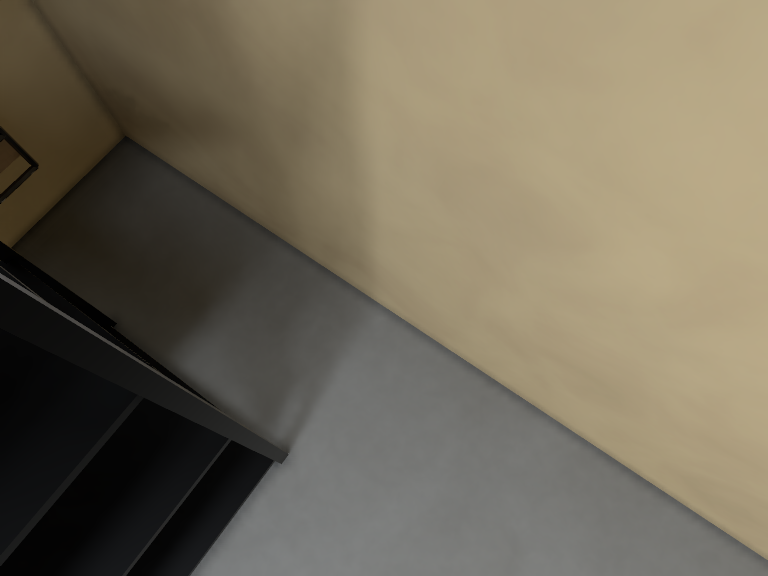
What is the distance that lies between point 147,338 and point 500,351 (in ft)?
3.847

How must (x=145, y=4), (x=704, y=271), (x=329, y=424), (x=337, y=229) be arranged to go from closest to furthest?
(x=704, y=271) → (x=145, y=4) → (x=337, y=229) → (x=329, y=424)

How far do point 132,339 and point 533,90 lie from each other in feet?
5.436

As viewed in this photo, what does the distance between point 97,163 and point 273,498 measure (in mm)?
1420

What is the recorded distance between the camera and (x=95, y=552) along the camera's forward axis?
4.001ft

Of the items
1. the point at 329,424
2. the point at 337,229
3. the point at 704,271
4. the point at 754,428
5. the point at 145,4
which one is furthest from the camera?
the point at 329,424

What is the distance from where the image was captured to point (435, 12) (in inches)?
30.23

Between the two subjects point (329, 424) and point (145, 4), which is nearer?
point (145, 4)

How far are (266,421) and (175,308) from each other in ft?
1.687

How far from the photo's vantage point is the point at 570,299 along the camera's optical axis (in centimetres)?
117.1

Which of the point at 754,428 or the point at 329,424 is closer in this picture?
the point at 754,428

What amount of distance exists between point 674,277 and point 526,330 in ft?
1.785

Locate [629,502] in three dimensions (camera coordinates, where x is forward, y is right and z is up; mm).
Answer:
(1776, 742, -648)

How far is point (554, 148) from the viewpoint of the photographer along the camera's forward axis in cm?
84.0

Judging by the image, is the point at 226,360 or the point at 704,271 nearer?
the point at 704,271

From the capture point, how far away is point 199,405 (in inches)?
39.41

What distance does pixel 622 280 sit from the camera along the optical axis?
100.5 centimetres

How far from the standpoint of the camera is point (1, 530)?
0.771 meters

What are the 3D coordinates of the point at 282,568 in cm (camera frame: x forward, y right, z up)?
(172.3, -29.7, -82.2)

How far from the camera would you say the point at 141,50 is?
1.487 m

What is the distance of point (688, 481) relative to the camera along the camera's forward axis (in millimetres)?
1589

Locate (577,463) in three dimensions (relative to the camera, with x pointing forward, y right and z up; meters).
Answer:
(1.819, 0.599, -0.543)

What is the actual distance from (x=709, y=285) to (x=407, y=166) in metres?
0.562
